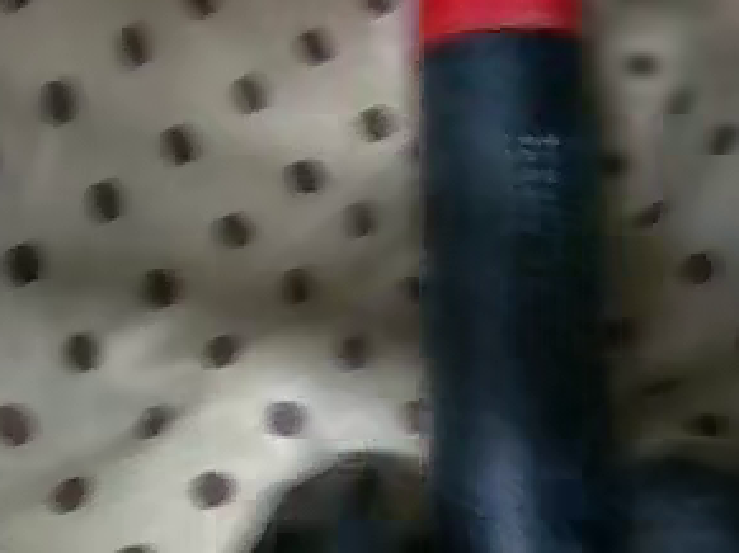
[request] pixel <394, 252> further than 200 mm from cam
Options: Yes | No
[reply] No
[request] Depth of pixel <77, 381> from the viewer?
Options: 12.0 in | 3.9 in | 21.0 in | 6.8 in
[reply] 3.9 in
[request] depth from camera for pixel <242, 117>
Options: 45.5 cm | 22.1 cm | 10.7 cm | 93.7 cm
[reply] 10.7 cm
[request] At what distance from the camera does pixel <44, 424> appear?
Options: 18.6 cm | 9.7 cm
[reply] 9.7 cm
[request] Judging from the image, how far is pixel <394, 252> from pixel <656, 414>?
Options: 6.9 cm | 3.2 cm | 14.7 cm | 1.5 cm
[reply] 3.2 cm
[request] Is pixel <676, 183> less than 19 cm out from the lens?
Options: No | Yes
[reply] Yes
